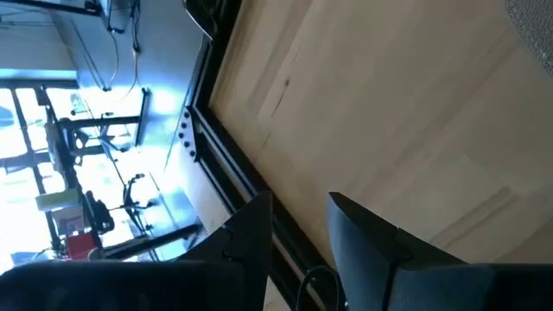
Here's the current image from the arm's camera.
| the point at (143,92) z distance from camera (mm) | 2746 |
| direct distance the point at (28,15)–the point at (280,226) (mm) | 5118 |
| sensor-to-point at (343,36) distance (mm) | 238 |
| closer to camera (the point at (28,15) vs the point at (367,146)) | point at (367,146) |
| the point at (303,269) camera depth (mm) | 297 |
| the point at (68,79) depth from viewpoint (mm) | 3986 |
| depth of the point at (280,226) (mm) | 317 |
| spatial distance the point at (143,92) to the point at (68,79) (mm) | 2156 |
